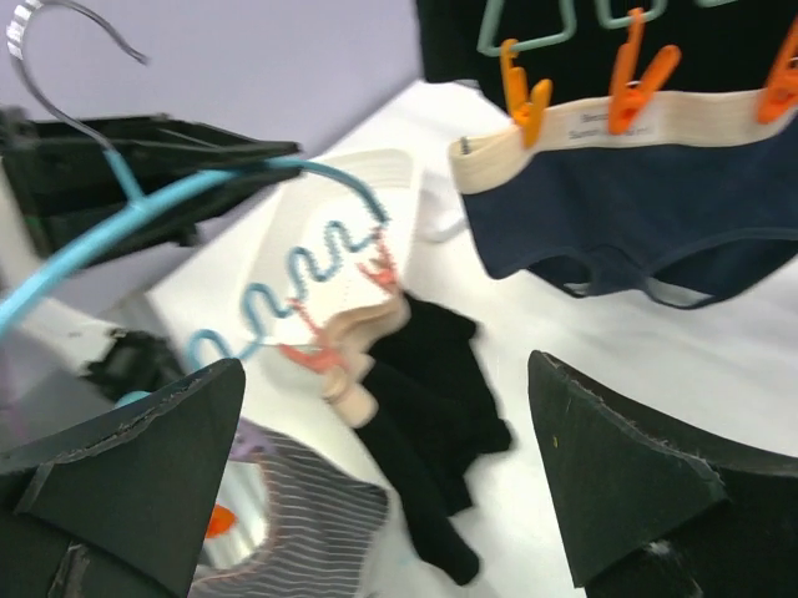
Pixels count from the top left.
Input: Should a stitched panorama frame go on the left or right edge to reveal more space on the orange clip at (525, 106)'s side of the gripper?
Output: right
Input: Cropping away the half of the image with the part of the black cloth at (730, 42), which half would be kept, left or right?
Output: left
